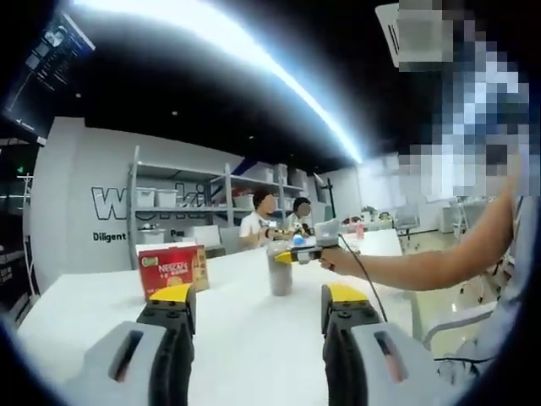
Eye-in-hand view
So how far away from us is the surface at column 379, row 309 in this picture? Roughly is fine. 27 cm
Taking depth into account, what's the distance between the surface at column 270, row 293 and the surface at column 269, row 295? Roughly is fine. 1 cm
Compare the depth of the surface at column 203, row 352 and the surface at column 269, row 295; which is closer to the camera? The surface at column 203, row 352
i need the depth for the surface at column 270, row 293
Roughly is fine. 45 cm
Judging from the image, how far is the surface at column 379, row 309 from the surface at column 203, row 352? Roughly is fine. 35 cm
